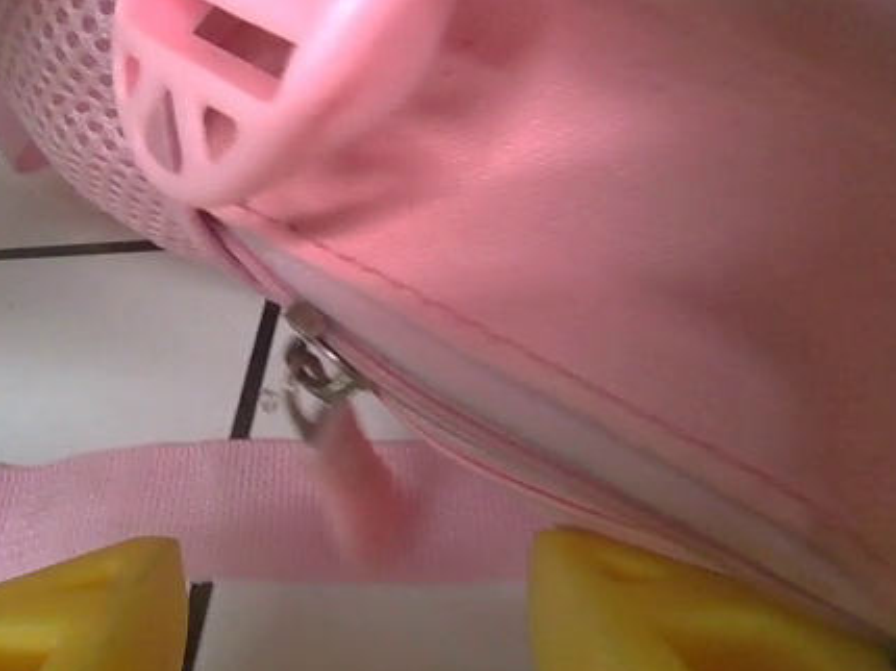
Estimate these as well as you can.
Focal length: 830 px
Prompt: Would the tool's pointing direction hit within 0.034m of the round pink plastic buckle?
A) No
B) Yes
Response: A)

Prompt: Would the tool's pointing direction hit within 0.04m of the loose pink strap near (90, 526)?
A) Yes
B) No
Response: B)

Prompt: how far is the round pink plastic buckle in front of gripper along the direction its pointing
Response: 0.006m

Prompt: Ignoring left-right and up-down, how far ahead of the fingers along the gripper's axis is the loose pink strap?
A) 0.038m
B) 0.026m
C) 0.017m
D) 0.057m
Response: A)

